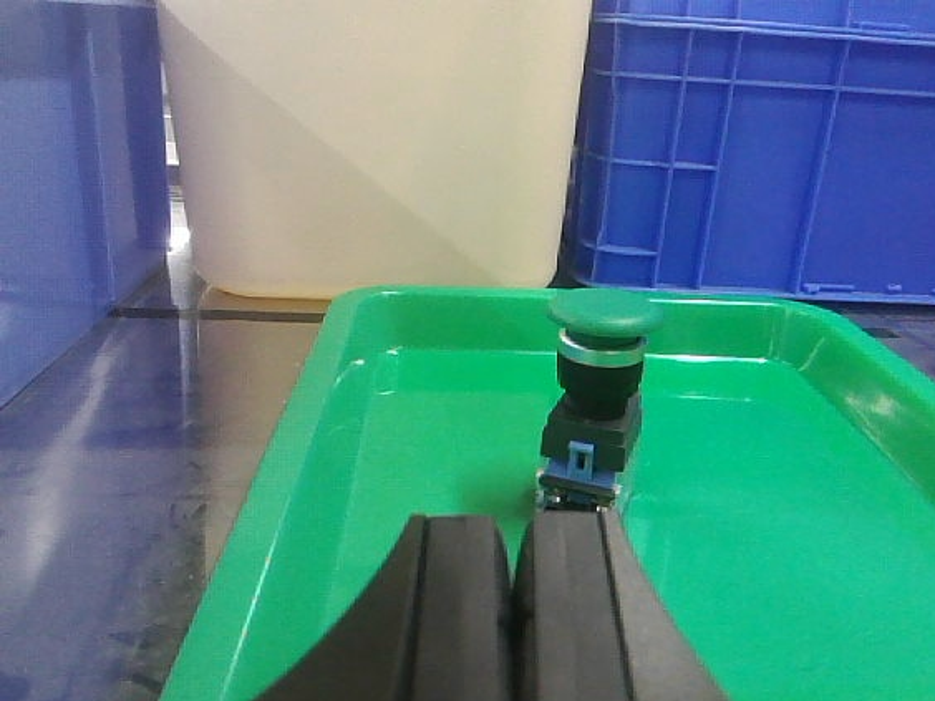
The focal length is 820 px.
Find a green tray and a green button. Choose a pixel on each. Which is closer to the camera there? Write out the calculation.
Green tray: at (846, 537), depth ≈ 28.3 cm
Green button: at (602, 314), depth ≈ 25.4 cm
Compare the depths: 25.4 < 28.3
Closer to the camera: green button
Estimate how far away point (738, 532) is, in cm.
28.3
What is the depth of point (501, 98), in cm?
44.3
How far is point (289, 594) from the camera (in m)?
0.216
